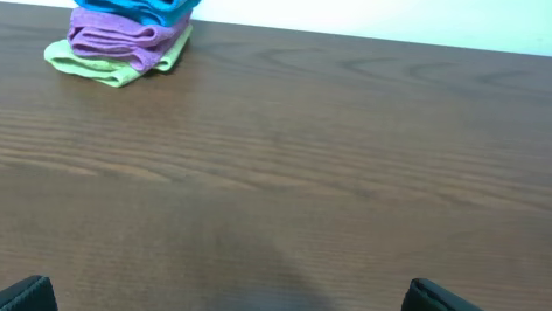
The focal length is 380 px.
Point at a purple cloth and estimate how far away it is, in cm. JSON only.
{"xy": [104, 35], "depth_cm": 41.0}
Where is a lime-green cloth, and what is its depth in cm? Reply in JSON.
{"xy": [107, 70], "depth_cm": 42.2}
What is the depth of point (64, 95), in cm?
40.4
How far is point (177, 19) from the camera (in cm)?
44.5
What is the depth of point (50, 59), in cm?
43.2
